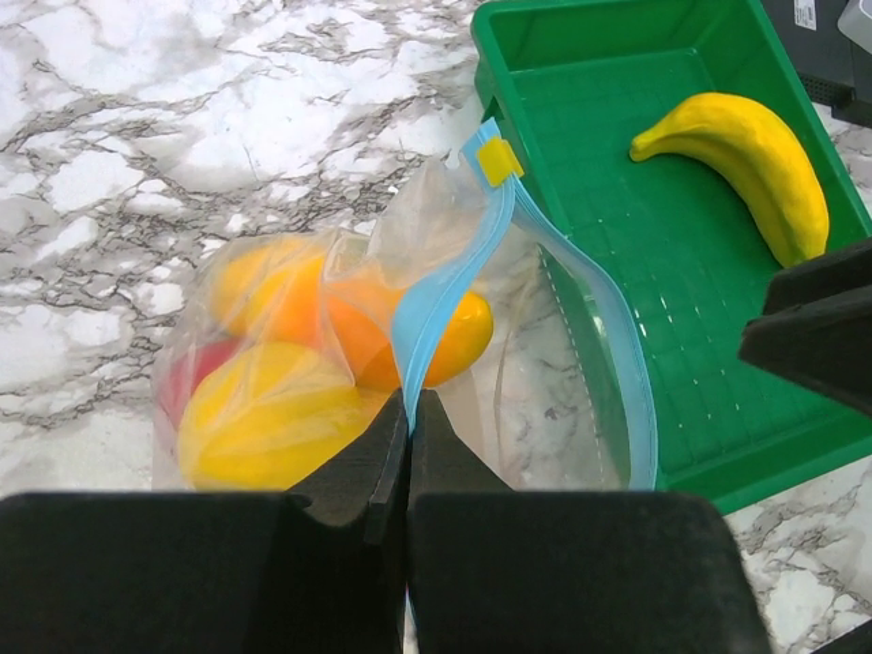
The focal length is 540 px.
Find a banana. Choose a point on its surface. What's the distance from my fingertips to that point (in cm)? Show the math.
Where the fingertips would meet: pixel (416, 401), depth ~ 14.9 cm
Banana: pixel (725, 130), depth ~ 39.0 cm
Ahead = object depth - fingertip depth = 39.0 - 14.9 = 24.1 cm
Right of the fingertips ~ 21.7 cm
Down from the fingertips ~ -16.9 cm
Total distance = sqrt(ahead**2 + right**2 + down**2) = sqrt(24.1**2 + 21.7**2 + (-16.9)**2) = 36.6 cm
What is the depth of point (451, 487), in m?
0.081
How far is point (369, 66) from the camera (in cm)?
41.8
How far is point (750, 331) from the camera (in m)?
0.140
